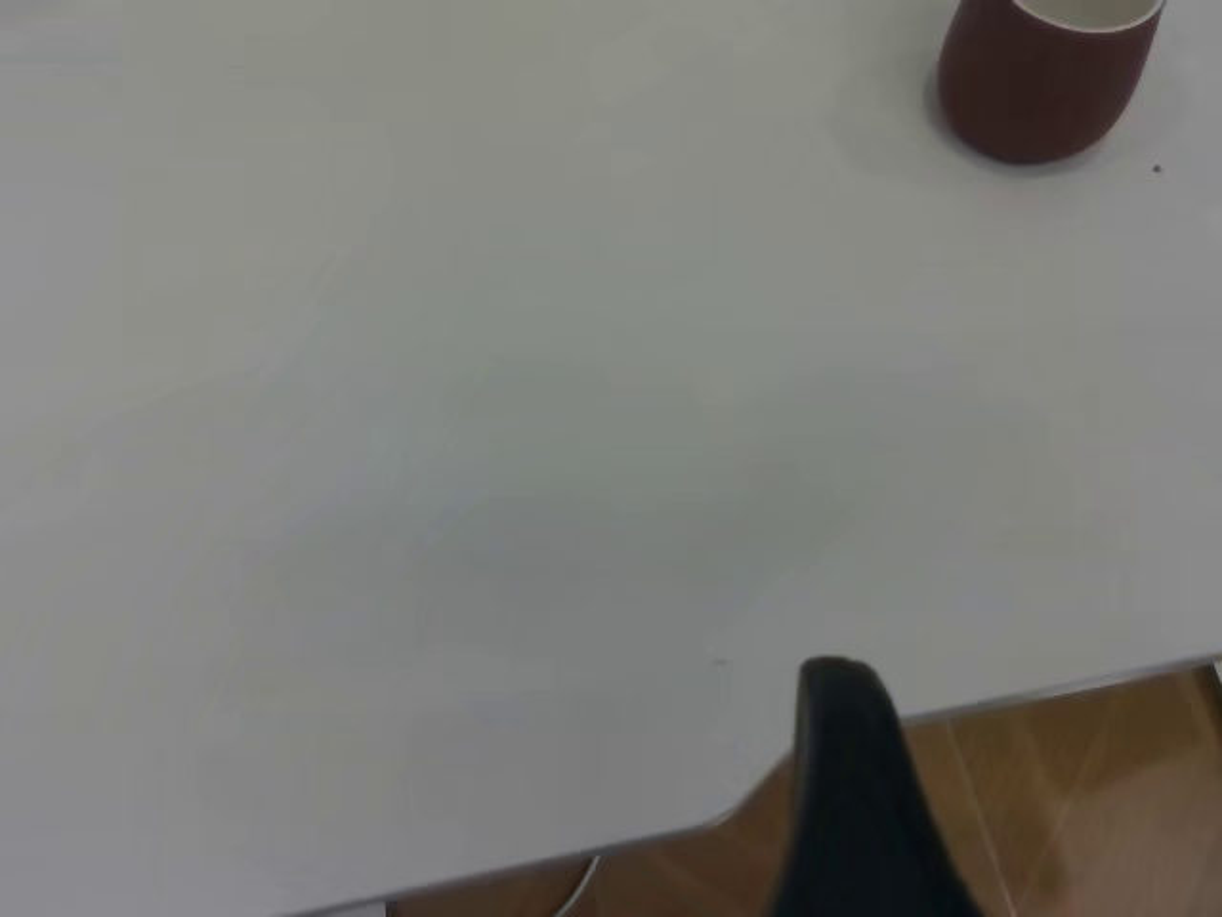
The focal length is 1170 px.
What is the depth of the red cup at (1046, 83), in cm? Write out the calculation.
True span ~ 9.4 cm
Edges: (938, 83), (1137, 83)
Apparent span = 1137 - 938 = 199 px
Distance = focal length * true span / apparent span = 1170 * 9.4 / 199 = 55.3 cm
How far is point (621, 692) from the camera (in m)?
0.481
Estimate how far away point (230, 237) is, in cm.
57.8
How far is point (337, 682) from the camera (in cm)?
48.3
